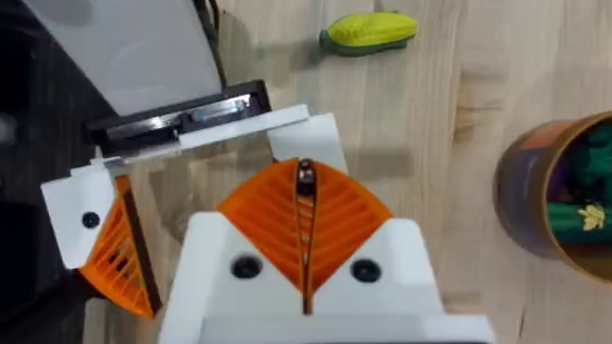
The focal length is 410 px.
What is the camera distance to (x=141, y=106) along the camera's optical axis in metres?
0.208

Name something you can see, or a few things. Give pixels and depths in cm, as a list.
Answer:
- vegetable (601, 153): 34.8 cm
- bucket (534, 209): 33.3 cm

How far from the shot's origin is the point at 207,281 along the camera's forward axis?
0.420ft

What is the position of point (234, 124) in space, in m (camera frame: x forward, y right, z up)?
(0.223, -0.040, 0.026)

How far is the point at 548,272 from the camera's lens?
423 mm

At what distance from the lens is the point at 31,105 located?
1292 mm

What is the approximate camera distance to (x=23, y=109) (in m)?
1.291

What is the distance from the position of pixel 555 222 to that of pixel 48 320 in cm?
43.0

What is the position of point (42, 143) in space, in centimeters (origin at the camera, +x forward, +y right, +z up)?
(129.9, -85.8, 9.4)

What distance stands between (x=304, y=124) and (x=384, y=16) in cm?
20.6

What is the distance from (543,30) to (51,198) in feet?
1.484

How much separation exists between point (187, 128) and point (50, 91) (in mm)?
1334

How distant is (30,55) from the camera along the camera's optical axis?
4.217 ft

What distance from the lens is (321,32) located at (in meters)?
0.387

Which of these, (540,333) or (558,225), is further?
(540,333)

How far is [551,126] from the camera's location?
0.378 meters

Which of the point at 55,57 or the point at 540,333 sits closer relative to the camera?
the point at 540,333
